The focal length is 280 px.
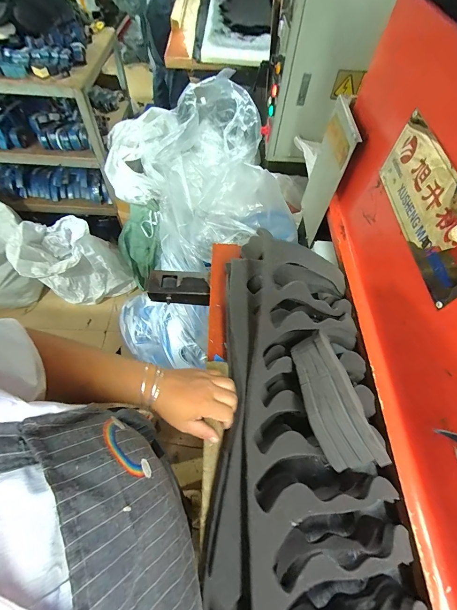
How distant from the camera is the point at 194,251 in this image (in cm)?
79.9

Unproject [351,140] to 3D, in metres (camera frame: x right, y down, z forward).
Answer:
(0.233, -0.312, 0.531)

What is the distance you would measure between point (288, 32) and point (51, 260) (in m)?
1.38

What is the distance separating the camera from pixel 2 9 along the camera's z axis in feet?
2.62

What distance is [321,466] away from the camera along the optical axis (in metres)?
0.47

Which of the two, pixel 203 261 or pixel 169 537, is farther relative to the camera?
pixel 203 261

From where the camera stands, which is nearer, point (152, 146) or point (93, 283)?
point (152, 146)

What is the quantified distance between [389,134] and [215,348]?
0.51m

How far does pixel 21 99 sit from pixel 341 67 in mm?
1169

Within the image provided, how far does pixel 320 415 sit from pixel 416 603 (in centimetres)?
22.0

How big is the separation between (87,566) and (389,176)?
0.59 metres

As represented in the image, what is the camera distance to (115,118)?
4.719 ft

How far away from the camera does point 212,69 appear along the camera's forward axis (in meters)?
1.15

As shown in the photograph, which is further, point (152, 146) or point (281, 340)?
point (152, 146)

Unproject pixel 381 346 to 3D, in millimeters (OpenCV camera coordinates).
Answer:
(256, 71, 469)

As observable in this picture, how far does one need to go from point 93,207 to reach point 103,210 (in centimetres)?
8.5

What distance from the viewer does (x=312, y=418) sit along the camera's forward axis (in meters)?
0.37

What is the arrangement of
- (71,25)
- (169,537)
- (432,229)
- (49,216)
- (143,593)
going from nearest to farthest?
1. (143,593)
2. (169,537)
3. (432,229)
4. (71,25)
5. (49,216)

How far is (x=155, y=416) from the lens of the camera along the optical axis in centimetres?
125.0

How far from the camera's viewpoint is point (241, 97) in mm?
1159

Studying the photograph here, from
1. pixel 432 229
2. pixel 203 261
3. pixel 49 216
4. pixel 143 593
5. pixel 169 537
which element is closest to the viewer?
pixel 143 593

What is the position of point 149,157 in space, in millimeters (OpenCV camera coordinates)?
(-331, -614, 1173)

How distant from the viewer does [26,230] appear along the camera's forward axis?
52.87 inches
